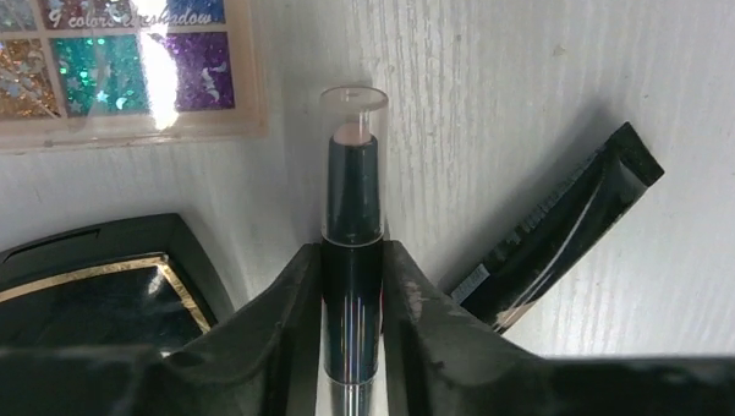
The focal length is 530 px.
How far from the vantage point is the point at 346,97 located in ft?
0.41

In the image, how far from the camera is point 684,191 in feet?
0.53

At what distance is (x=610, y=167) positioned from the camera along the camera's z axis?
0.14 m

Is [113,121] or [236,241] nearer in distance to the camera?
[113,121]

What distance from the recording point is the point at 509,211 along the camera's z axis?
0.507ft

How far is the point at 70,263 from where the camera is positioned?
0.12 metres

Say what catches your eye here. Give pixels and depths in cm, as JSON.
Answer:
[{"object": "slim stick", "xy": [352, 198], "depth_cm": 12.3}, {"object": "black square compact", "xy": [81, 296], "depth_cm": 12.5}, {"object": "glitter palette", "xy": [76, 14], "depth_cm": 10.5}, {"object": "black tube", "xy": [554, 235], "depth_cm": 14.8}]

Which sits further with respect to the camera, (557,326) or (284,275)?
(557,326)

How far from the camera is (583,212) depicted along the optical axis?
145 millimetres

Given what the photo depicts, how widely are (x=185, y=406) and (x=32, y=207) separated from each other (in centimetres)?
11.8

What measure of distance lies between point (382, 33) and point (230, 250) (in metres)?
0.07

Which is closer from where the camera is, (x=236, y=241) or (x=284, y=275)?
(x=284, y=275)

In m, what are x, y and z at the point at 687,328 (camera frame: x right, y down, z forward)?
(0.116, 0.044, 0.195)

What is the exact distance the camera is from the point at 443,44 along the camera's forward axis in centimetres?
12.7

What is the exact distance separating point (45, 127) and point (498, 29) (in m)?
0.11

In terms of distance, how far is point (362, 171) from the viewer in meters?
0.12

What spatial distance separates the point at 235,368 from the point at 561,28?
0.11 metres

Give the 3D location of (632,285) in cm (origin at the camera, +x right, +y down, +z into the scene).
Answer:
(8.9, 2.6, 17.9)
